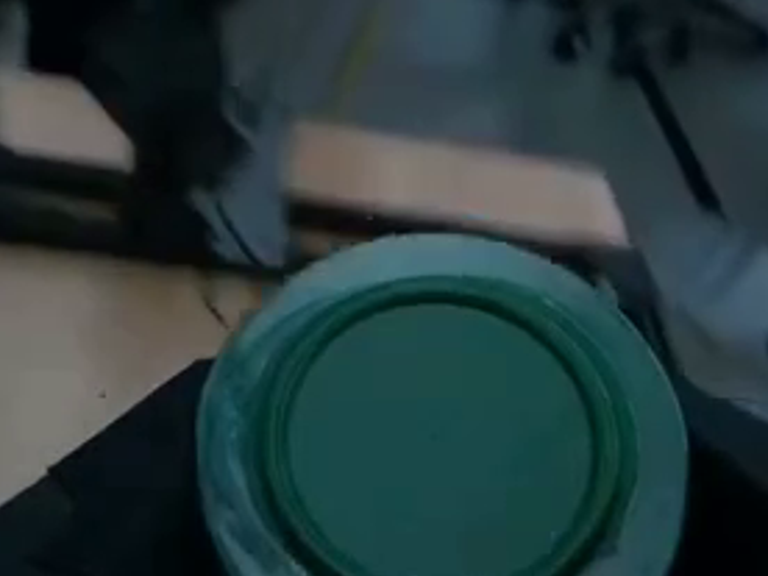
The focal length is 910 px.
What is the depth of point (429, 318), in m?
0.083
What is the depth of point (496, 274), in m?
0.085
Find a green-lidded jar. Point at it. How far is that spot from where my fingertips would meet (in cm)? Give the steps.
Where the fingertips would meet: at (426, 390), depth: about 10.9 cm
Green-lidded jar: at (443, 435), depth: about 7.8 cm
Ahead = object depth - fingertip depth = 7.8 - 10.9 = -3.1 cm
Right of the fingertips: about -0.2 cm
Down from the fingertips: about -0.1 cm
Total distance = sqrt(ahead^2 + right^2 + down^2) = sqrt((-3.1)^2 + (-0.2)^2 + (-0.1)^2) = 3.1 cm
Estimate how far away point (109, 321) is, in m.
0.587
